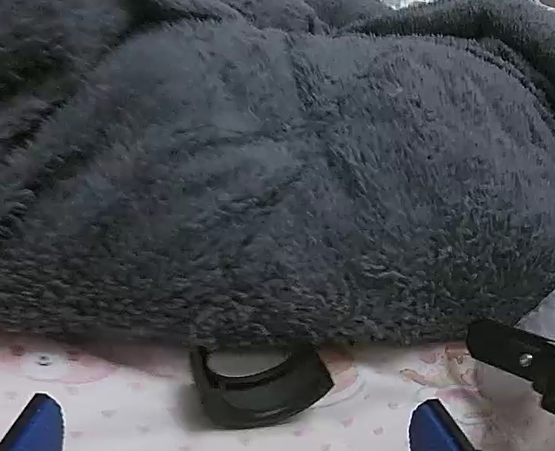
Query: At what distance from the camera does the point at (30, 270) appear?
[A] 12.5 centimeters [B] 6.5 centimeters
Result: A
Query: For this image, determine the depth of the point at (382, 268).
[A] 16.3 centimeters [B] 61.0 centimeters [C] 31.6 centimeters
Result: A
Query: What's the camera's distance to the point at (17, 341)?
[A] 62.0 centimeters [B] 37.8 centimeters [C] 14.1 centimeters [D] 23.1 centimeters
Result: C
